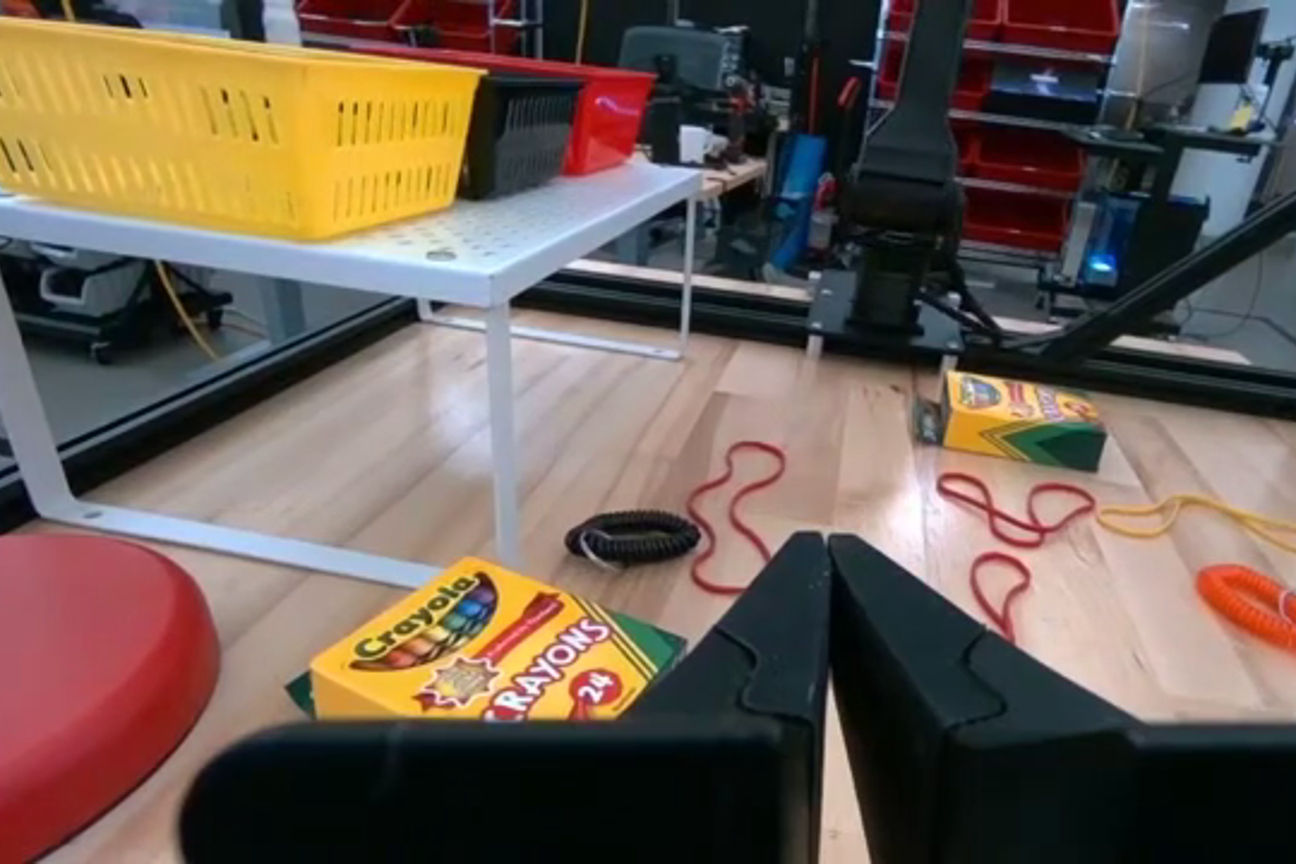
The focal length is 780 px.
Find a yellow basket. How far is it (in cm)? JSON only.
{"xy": [210, 133], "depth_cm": 24.9}
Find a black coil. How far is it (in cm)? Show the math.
Position in the image: (632, 536)
Opposite edges: (565, 538), (699, 538)
Span in the image = 699 - 565 = 134 px
True span ≈ 6.0 cm
Distance from the camera = focal length · true span / span in the image = 780 · 6.0 / 134 = 34.9 cm
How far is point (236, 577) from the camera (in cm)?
31.2
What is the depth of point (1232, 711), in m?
0.301
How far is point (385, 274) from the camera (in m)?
0.258
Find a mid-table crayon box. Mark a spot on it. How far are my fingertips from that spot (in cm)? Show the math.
Where the fingertips would meet: pixel (830, 574), depth ≈ 11.0 cm
Mid-table crayon box: pixel (493, 649), depth ≈ 25.2 cm
Ahead = object depth - fingertip depth = 25.2 - 11.0 = 14.2 cm
Right of the fingertips ≈ -9.6 cm
Down from the fingertips ≈ 4.9 cm
Straight-line distance = √(ahead² + right² + down²) = √(14.2² + (-9.6)² + 4.9²) = 17.8 cm
